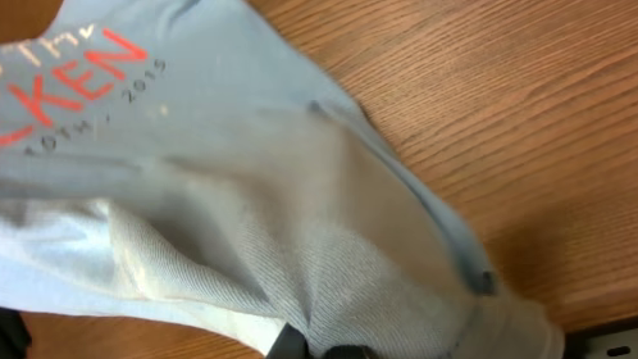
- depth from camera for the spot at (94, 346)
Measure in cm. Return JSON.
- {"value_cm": 50.3}
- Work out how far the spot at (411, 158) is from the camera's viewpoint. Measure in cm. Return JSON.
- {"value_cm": 37.8}
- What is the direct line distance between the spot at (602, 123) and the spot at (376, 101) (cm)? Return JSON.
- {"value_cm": 18.4}
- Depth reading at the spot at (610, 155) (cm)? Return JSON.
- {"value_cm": 33.3}
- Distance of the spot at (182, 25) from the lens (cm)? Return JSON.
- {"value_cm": 42.1}
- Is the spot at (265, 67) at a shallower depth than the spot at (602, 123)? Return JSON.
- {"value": false}
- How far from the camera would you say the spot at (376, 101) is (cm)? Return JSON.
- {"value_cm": 38.4}
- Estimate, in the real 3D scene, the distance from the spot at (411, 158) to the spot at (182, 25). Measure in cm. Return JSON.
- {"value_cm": 26.5}
